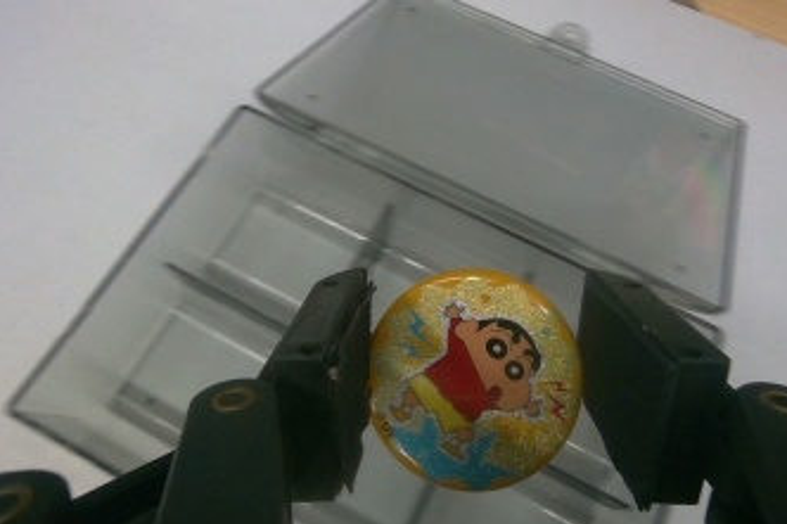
Tell me how wide the round glittery cartoon badge is. Reply in plain English.
Answer:
The round glittery cartoon badge is roughly 3.5 centimeters across.
Depth reading at the round glittery cartoon badge? Reply in plain English.
Answer:
In camera coordinates, the round glittery cartoon badge has a depth of 8.5 centimeters.
